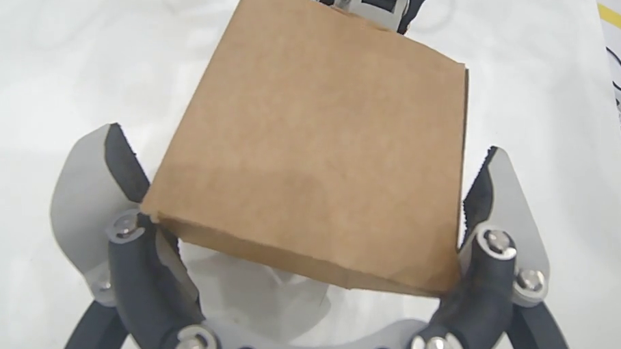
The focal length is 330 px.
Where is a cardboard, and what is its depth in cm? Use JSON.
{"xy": [315, 154], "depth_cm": 8.9}
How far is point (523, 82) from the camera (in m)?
0.250
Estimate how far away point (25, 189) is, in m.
0.132
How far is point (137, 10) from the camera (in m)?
0.176
